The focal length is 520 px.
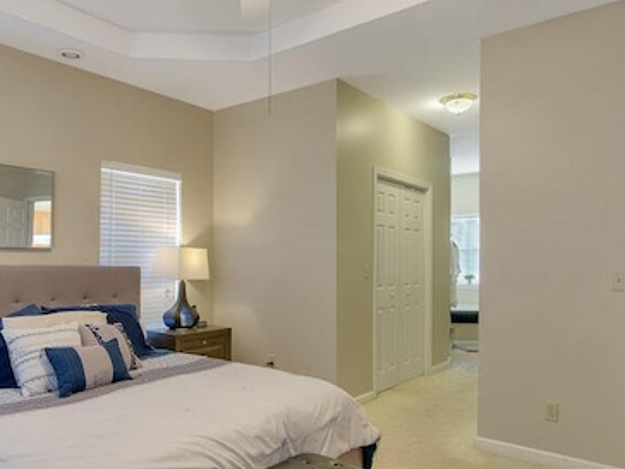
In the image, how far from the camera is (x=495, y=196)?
374 cm

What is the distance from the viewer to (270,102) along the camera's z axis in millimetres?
4811

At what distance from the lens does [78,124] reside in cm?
395

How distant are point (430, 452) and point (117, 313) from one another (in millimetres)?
2313

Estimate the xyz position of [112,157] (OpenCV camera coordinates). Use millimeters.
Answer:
(-1668, -641, 4193)

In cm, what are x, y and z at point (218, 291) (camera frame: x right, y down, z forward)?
(-93, 56, 502)

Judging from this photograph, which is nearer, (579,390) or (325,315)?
(579,390)

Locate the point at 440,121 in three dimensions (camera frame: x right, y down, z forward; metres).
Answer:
(1.34, -1.21, 5.96)

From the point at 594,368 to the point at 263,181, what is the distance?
2891mm

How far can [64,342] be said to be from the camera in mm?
2626

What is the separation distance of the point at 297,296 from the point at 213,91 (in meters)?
1.97

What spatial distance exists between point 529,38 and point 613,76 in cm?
58

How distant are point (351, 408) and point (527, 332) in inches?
58.7

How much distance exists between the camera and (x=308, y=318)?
4.47 metres

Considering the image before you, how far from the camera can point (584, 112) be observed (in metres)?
3.47

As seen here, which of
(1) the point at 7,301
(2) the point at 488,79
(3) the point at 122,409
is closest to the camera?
(3) the point at 122,409

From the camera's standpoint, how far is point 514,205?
12.1ft

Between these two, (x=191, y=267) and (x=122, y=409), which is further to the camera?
(x=191, y=267)

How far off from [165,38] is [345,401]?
2919 millimetres

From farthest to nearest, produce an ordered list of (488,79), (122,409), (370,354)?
(370,354)
(488,79)
(122,409)

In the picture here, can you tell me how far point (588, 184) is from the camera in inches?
135

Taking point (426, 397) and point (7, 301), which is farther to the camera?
point (426, 397)

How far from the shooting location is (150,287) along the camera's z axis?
457cm
